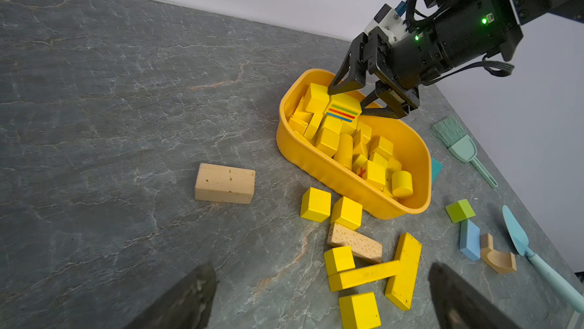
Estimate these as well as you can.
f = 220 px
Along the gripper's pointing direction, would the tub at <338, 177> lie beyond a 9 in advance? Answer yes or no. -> no
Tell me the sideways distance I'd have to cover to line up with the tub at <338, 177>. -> right 1.2 in
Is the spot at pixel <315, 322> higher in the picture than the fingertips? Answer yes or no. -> no
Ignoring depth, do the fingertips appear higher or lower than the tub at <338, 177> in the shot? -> lower
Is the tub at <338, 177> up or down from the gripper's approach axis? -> down
